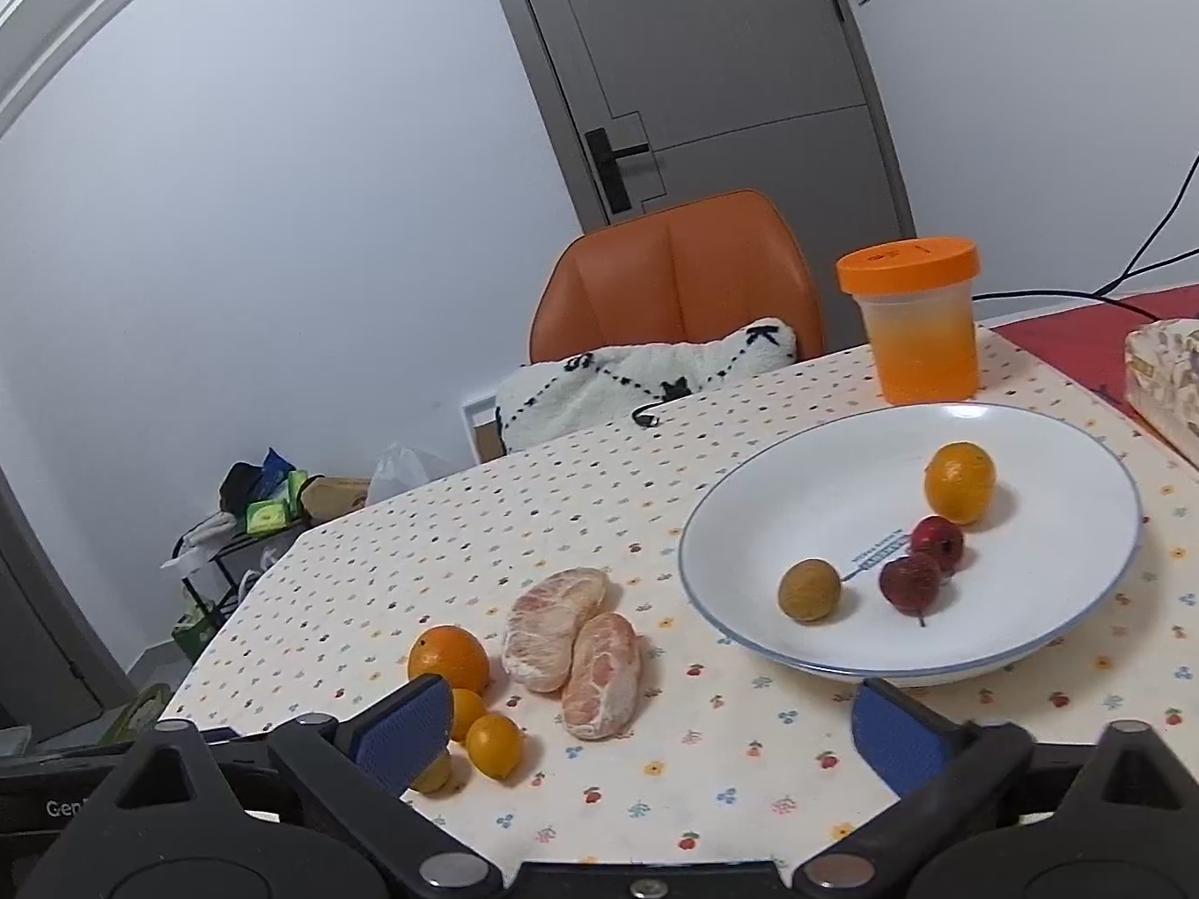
Q1. In a top-to-bottom list of what's in the photo, would the brown longan be placed after the orange-lidded jar?
A1. yes

Q2. Using the usual image convention with the origin at the top-left corner, which has a greater row index: the orange-lidded jar or the brown longan?
A2. the brown longan

Q3. Does dragging the orange-lidded jar rightward take it away from the middle of the image?
A3. yes

Q4. Panning which way, left or right, would bring the orange-lidded jar through the centre of the view before it exits?
A4. right

Q5. Say the white plate at (807,480) is blown leftward. Does it drift toward the middle or the edge of the image?
A5. the middle

